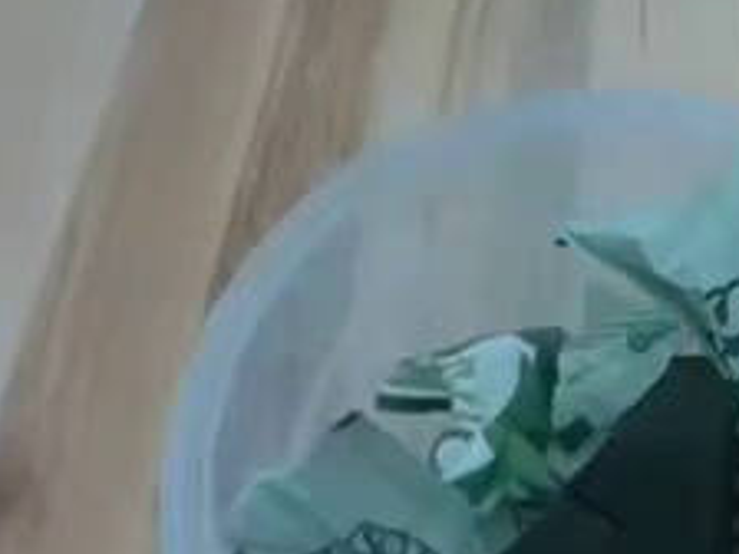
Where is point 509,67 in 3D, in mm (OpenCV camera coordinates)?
(37, -55, 281)

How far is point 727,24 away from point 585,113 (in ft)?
0.40

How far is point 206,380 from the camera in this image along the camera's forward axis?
0.512 ft

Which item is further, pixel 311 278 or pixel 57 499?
pixel 57 499

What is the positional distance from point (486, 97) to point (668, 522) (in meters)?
0.22

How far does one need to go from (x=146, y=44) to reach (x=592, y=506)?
27.2 centimetres

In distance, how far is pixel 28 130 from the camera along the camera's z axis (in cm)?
31.6

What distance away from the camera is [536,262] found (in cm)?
16.6

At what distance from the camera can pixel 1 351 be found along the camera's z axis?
0.28 m

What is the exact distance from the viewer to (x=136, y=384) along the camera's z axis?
266 millimetres

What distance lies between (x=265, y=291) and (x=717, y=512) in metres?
0.10

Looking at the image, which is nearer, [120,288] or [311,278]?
[311,278]

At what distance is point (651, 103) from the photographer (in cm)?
16.6

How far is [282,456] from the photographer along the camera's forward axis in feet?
0.51

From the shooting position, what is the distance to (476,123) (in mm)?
172

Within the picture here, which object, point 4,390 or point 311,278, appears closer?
point 311,278

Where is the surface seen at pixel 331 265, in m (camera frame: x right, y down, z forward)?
(-0.005, -0.002, 0.167)

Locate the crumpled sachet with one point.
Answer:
(677, 288)
